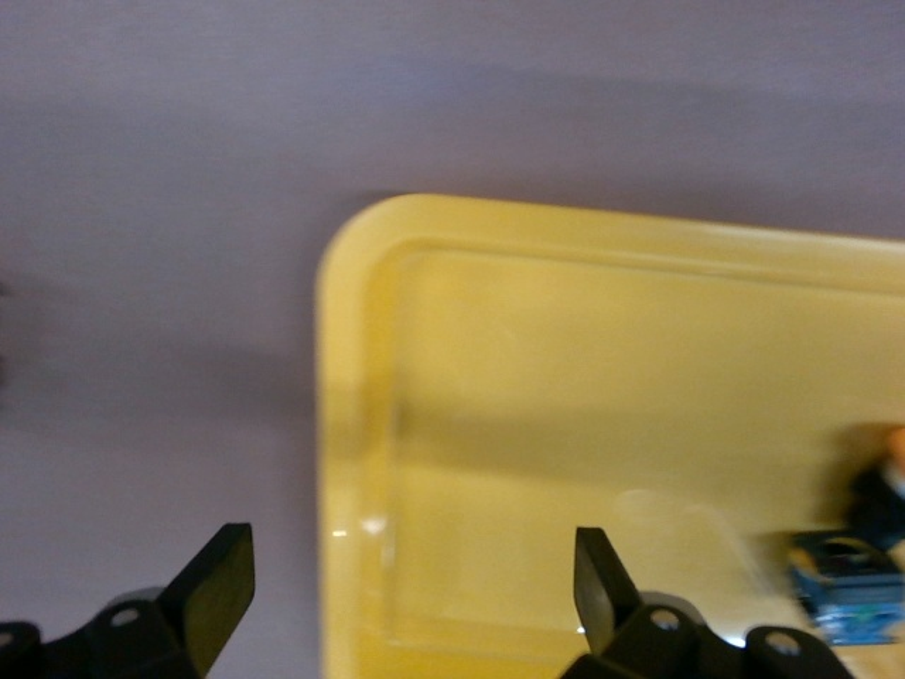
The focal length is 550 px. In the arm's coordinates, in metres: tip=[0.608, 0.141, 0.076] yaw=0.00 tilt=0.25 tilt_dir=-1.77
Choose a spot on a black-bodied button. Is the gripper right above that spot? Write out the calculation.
Black-bodied button: at (854, 565)
Where the gripper would land: (437, 417)
Gap right in the picture ≈ 0.178 m
Gap up in the picture ≈ -0.058 m
Picture right, in the arm's axes = (cos(yaw), sin(yaw)) = (cos(0.00), sin(0.00)) = (1.000, 0.000)
Picture up, in the arm's axes = (-sin(yaw), cos(yaw)) = (0.000, 1.000)
Move = gap right * picture right + gap up * picture up = 0.178 * (1.000, 0.000) + (-0.058) * (0.000, 1.000) = (0.178, -0.058) m
New position = tip + move = (0.608, 0.141) + (0.178, -0.058) = (0.786, 0.083) m
Distance to move = sqrt(0.178^2 + (-0.058)^2) = 0.187 m
Lined up (within 0.02 m)? 0.187 >= 0.02, so no
